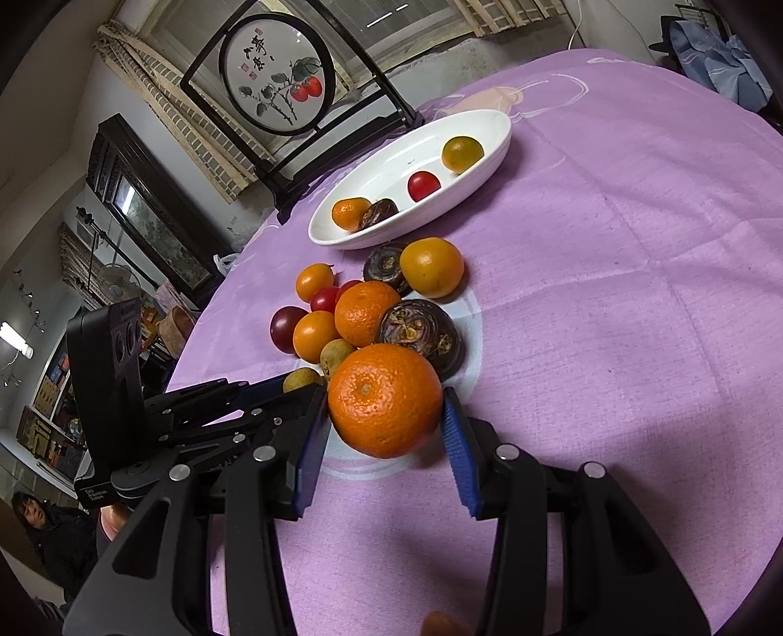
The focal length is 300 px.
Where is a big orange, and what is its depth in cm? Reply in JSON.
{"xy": [384, 389], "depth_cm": 10.6}
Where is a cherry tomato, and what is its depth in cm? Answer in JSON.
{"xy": [422, 182], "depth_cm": 24.1}
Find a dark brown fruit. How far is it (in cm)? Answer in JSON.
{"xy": [417, 325], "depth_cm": 15.0}
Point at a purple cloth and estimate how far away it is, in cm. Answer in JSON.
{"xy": [618, 312], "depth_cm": 10.8}
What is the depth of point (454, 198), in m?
0.213
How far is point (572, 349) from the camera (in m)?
0.115
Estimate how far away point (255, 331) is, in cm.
33.5
